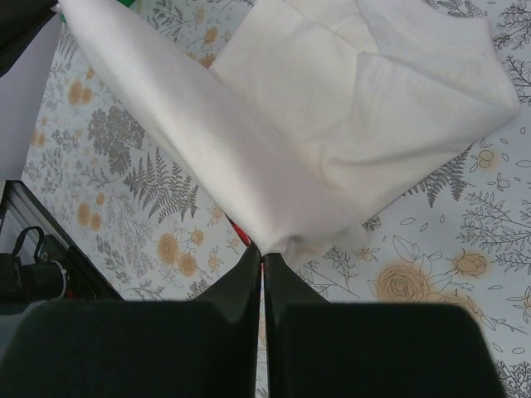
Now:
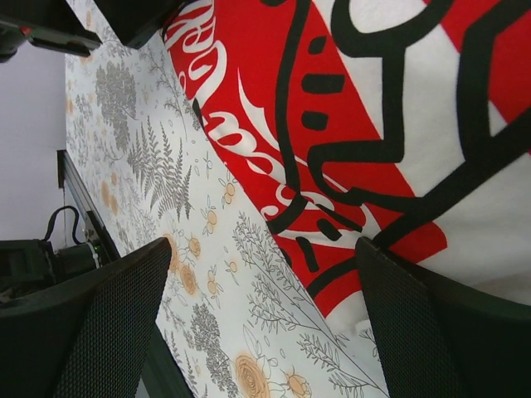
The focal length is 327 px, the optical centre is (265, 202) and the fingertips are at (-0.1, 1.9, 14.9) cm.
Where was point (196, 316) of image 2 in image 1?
[192, 292]
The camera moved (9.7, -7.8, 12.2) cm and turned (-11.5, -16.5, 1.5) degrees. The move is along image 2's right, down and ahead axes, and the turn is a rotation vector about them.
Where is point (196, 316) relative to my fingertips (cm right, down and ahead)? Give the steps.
Match in image 1: (192, 292)
Lens distortion: small
With the camera's turn undone = (192, 292) rotated by (11.5, 16.5, -1.5) degrees = (290, 223)
Disparity in x = 290 - 196 = 94 px
Pixels from centre = 290 - 265 = 25 px
Depth = (focal length · move right - pixels from centre · move ahead) / disparity = (327 · 9.7 - 25 · 12.2) / 94 = (3171.9 - 305) / 94 = 2866.9 / 94 = 30.5 cm
Right of the camera = (x - centre x) · depth / focal length = (196 - 265) · 30.5 / 327 = -6.4 cm
Down from the camera = (y - centre y) · depth / focal length = (316 - 202) · 30.5 / 327 = 10.6 cm
From the fingertips = (right, down, depth) - fingertips = (-6.4, 10.6, 30.5) - (-0.1, 1.9, 14.9) = (-6.3, 8.7, 15.6) cm
If I closed now, would that point be between the fingertips? no
